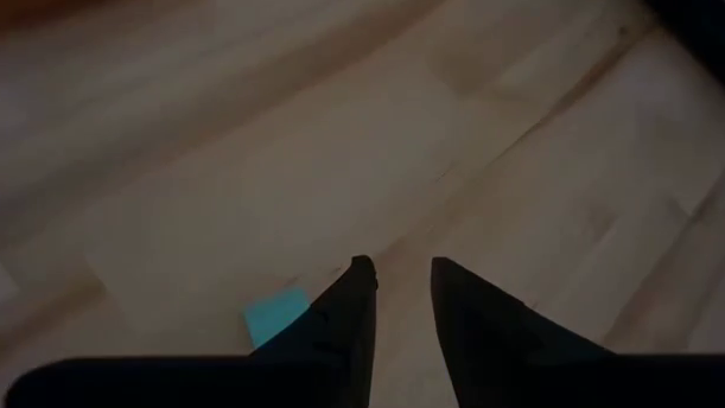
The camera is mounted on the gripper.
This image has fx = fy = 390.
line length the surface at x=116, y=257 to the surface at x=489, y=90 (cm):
27
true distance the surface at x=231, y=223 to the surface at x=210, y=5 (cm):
15
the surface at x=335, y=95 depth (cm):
25
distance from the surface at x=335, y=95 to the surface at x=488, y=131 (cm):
11
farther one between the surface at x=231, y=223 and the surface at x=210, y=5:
surface at x=210, y=5
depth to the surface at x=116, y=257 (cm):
19
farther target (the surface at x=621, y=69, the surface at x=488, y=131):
surface at x=621, y=69
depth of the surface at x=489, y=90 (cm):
29
